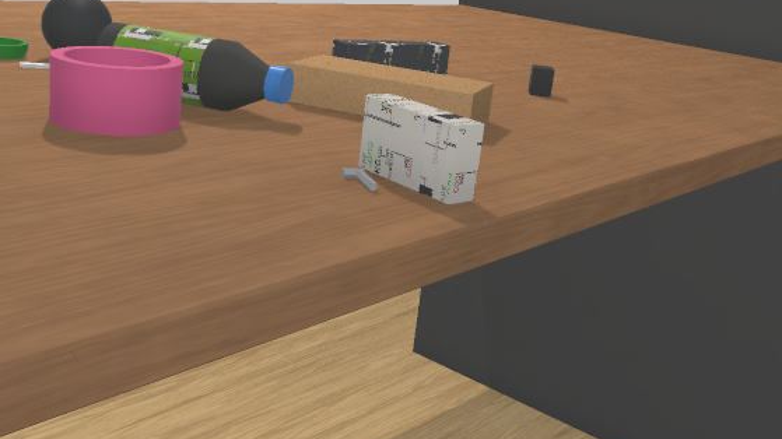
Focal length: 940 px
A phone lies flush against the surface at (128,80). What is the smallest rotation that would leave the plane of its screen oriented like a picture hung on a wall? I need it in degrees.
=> 0
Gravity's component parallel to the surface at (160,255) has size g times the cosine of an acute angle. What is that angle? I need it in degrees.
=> 90
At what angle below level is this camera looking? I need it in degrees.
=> 18
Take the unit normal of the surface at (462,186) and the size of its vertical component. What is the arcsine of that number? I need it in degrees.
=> 0
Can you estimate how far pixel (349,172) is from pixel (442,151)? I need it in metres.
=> 0.07
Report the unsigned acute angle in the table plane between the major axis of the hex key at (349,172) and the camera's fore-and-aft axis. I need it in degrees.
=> 22
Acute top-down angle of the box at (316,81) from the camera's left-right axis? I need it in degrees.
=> 19
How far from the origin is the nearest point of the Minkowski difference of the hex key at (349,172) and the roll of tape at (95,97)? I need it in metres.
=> 0.15
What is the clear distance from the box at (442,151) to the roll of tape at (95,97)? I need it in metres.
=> 0.15
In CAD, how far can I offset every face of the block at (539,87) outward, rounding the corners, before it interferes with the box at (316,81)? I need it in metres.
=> 0.18
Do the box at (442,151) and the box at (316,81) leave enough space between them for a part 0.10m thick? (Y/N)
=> Y.
